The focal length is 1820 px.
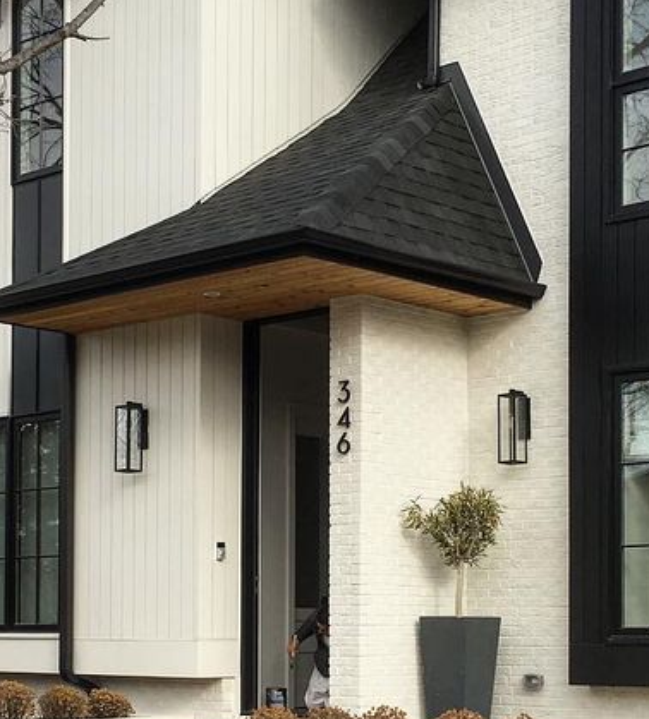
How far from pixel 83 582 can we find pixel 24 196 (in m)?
3.37

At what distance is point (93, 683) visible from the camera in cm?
1423

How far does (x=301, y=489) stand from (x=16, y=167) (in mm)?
3724

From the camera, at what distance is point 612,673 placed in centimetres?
1196

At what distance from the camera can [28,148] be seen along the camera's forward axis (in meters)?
15.4

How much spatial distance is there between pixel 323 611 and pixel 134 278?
2.94 m

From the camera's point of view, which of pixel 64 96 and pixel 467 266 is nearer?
pixel 467 266

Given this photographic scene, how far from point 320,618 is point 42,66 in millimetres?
5302

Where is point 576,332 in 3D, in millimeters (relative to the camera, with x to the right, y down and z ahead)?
(1736, -190, 12498)

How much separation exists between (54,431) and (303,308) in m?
2.81

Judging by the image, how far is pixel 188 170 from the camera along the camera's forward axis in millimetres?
13676

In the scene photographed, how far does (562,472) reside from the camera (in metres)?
12.5

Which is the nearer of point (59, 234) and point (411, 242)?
point (411, 242)

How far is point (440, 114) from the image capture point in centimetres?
1331

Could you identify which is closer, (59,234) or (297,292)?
(297,292)

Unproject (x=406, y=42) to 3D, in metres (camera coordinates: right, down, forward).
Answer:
(0.69, -2.69, 15.33)

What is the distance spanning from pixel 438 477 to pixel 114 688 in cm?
318

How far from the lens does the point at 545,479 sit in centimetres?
1261

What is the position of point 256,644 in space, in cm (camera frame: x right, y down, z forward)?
(-50, 211, 1351)

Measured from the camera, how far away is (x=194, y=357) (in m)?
13.4

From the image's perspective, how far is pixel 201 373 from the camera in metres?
13.4
